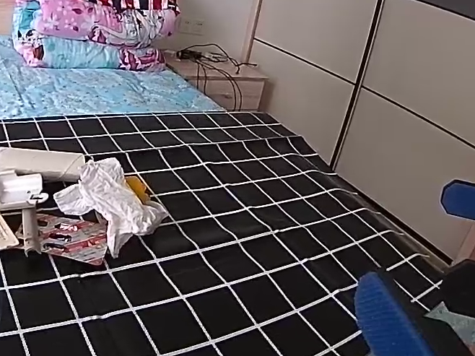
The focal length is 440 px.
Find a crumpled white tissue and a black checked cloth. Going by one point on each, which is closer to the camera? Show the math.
Crumpled white tissue: at (115, 203), depth ≈ 37.3 cm
Black checked cloth: at (205, 308), depth ≈ 33.5 cm
Depths: 33.5 < 37.3
Answer: black checked cloth
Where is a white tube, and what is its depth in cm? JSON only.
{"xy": [42, 162], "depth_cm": 43.6}
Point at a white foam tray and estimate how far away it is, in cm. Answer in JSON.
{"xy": [10, 190], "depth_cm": 41.0}
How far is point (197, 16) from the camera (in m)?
2.18
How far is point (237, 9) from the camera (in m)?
2.26
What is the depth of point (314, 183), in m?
0.55
